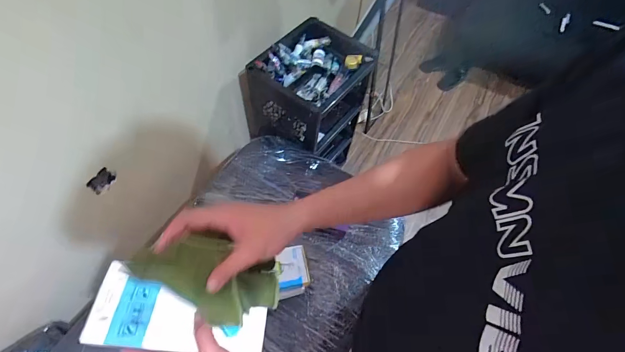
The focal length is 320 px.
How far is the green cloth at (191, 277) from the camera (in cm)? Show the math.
Endpoints: (125, 263), (277, 303)
Actual span ~ 17.5 cm
Apparent span = sqrt((277 - 125)**2 + (303 - 263)**2) = 157 px
Depth = focal length * actual span / apparent span = 320 * 17.5 / 157 = 35.7 cm
